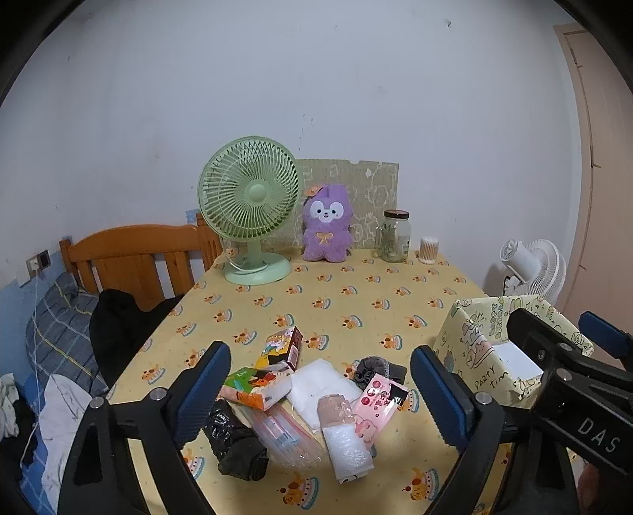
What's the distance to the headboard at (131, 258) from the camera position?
About 732mm
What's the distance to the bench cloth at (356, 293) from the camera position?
About 511mm
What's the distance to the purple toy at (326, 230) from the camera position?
About 643mm
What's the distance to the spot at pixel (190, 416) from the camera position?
About 64mm
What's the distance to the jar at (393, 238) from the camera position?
About 646mm
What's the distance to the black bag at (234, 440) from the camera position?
About 178mm
